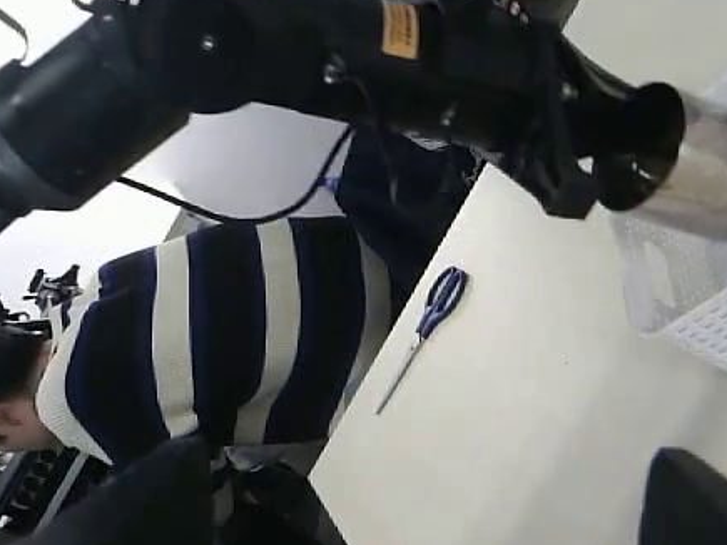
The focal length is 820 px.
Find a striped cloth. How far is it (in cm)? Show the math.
Pixel: (238, 333)
Edge pixels: (201, 230), (227, 443)
Span in pixels = sqrt((227 - 201)^2 + (443 - 230)^2) = 215 px
Actual span: about 35.1 cm
Distance = focal length * actual span / span in pixels = 820 * 35.1 / 215 = 133.9 cm
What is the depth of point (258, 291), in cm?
122.9
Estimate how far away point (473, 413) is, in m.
0.704
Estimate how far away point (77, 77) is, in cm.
38.1
